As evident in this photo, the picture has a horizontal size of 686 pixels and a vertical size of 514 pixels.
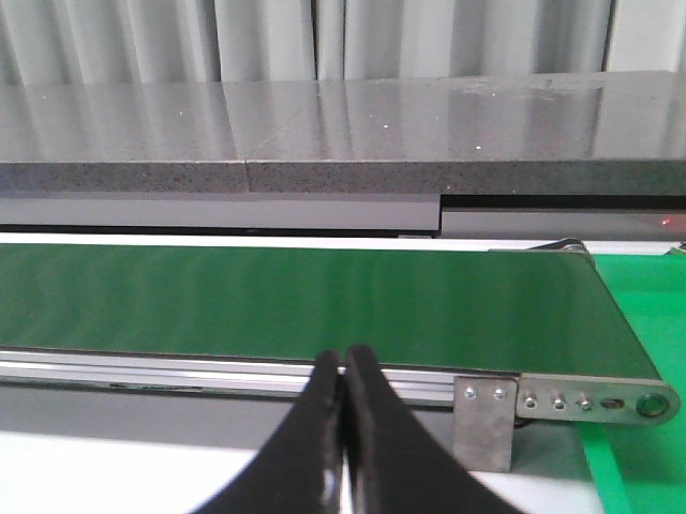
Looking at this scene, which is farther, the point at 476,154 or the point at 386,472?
the point at 476,154

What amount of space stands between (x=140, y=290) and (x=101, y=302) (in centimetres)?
2.7

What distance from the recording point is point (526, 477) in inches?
12.23

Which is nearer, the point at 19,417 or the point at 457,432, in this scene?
the point at 457,432

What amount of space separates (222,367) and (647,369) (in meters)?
0.240

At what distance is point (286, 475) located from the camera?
0.069 metres

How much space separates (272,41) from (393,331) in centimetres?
85.0

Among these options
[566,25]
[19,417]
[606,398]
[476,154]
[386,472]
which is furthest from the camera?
[566,25]

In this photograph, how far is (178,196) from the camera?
627 mm

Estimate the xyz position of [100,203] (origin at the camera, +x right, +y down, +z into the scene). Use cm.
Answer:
(-30.2, -5.1, 64.7)

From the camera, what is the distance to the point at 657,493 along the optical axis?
0.953 ft

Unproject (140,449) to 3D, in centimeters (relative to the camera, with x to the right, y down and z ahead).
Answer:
(-13.4, 13.2, 34.4)

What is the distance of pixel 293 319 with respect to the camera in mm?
347

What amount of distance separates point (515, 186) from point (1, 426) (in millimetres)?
497

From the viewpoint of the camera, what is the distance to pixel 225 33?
40.97 inches

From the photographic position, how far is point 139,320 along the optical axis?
1.168 ft

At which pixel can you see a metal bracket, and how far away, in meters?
(485, 419), 0.298 meters

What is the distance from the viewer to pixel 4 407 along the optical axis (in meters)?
0.386

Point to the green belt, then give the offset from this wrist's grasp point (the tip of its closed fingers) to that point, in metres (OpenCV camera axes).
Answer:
(301,305), offset (-0.032, 0.010, 0.245)
